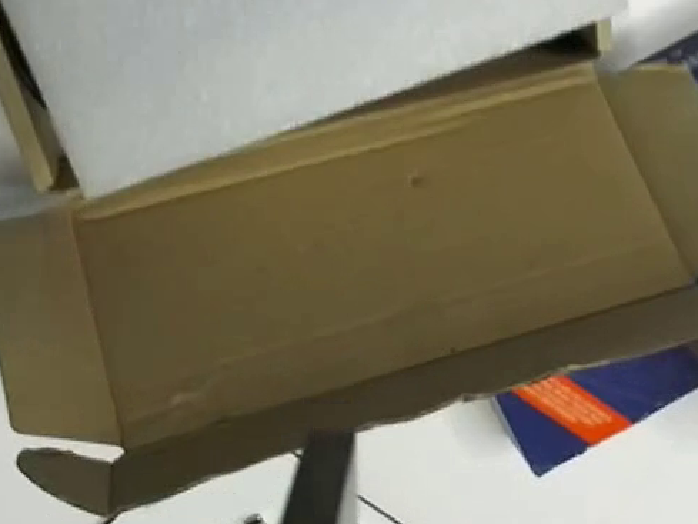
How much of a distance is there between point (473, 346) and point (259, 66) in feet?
0.457

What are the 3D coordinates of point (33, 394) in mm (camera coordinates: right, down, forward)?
(-119, 51, 407)

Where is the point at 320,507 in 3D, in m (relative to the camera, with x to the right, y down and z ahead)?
(-0.004, 0.031, 0.131)

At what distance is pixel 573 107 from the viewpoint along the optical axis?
0.483 m

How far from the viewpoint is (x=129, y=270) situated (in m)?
0.446

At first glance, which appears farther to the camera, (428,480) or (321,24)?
(428,480)

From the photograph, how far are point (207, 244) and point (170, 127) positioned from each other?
5.4 centimetres

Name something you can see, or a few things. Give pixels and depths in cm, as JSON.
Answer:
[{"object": "open lid", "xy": [383, 260], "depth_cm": 44.6}]

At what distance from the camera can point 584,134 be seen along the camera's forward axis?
47.5 centimetres

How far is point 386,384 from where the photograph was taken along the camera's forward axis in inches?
16.12

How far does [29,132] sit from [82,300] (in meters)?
0.072

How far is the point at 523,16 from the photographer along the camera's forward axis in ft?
1.391

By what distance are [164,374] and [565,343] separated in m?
0.160

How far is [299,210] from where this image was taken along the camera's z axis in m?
0.459

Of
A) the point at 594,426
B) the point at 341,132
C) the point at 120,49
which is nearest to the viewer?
the point at 120,49

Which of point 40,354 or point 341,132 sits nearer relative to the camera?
point 40,354

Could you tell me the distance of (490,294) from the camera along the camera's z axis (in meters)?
0.437

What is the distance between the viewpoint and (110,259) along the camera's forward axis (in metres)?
0.449
